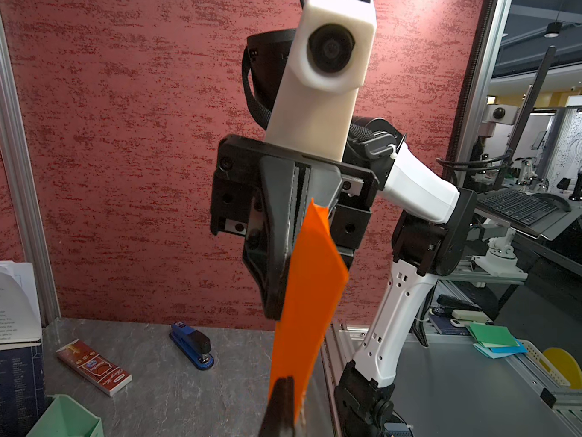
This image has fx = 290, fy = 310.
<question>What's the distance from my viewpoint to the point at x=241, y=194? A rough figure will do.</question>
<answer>That's 0.18 meters.</answer>
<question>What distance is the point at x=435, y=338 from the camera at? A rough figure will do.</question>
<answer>0.81 meters from the camera.</answer>
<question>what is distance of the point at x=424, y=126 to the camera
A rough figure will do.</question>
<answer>Its depth is about 0.70 meters.</answer>
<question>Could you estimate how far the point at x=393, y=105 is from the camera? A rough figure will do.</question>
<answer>About 0.68 meters from the camera.</answer>
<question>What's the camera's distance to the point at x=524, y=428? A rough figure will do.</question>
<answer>Looks like 0.58 meters.</answer>
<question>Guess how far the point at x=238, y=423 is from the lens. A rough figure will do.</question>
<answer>0.55 meters, roughly.</answer>
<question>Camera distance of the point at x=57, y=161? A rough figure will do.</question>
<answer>The depth is 0.68 meters.</answer>
